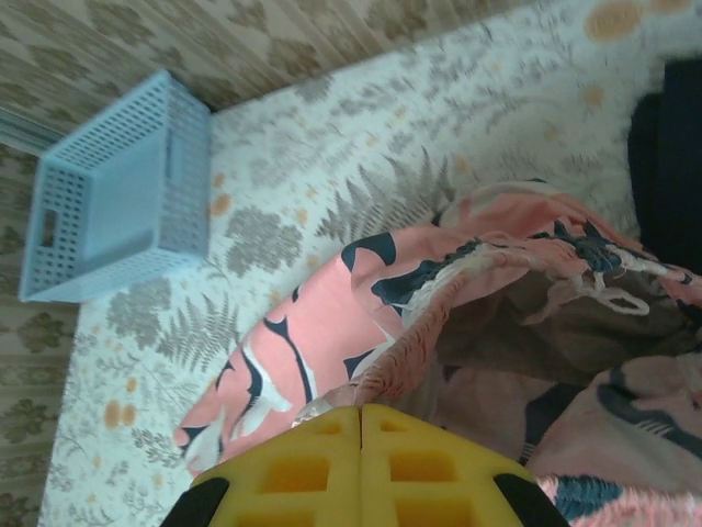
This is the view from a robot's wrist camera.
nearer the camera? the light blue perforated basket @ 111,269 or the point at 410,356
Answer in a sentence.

Between the point at 410,356 and the light blue perforated basket @ 111,269, the nearer to the camera turns out to be the point at 410,356.

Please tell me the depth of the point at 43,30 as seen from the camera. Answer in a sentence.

The point at 43,30 sits 19.6 inches from the camera.

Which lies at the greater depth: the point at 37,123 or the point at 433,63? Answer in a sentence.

In this photo, of the point at 37,123 and the point at 433,63, the more distant one is the point at 37,123.

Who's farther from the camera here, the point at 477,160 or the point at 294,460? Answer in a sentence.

Out of the point at 477,160 and the point at 294,460, the one further from the camera is the point at 477,160.

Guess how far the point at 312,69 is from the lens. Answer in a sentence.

The camera sees the point at 312,69 at a depth of 21.2 inches.

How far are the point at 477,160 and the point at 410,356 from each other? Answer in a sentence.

The distance of the point at 477,160 from the point at 410,356 is about 12.2 inches.

